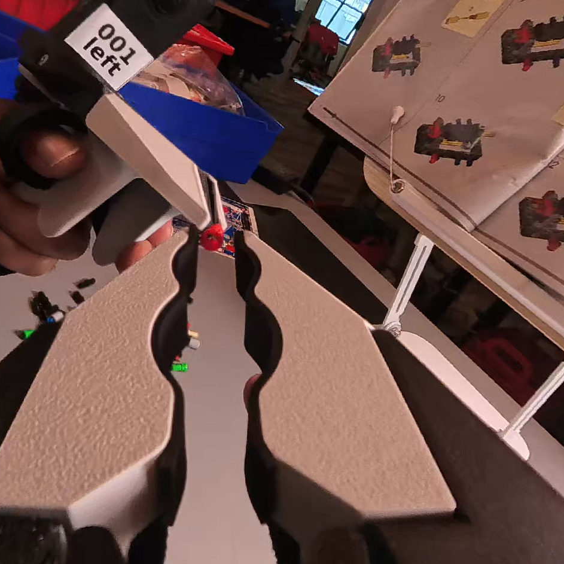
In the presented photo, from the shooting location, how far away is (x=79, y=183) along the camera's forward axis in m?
0.176

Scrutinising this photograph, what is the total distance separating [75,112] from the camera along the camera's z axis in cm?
16.9

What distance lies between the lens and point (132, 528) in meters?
0.071

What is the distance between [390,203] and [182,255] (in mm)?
345

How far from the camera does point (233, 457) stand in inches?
12.45

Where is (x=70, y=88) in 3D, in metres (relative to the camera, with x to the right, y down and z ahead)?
(-0.080, -0.073, 0.172)

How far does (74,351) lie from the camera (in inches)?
3.31

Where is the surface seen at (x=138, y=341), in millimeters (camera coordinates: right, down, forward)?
(-27, 11, 88)

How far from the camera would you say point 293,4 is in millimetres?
4042

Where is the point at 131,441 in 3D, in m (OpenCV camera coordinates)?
(-0.023, 0.024, 0.070)

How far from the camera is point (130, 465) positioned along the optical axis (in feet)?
0.217

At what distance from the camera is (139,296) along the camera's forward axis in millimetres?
100

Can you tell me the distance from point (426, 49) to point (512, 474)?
471 mm

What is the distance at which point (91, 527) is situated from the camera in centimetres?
5.8
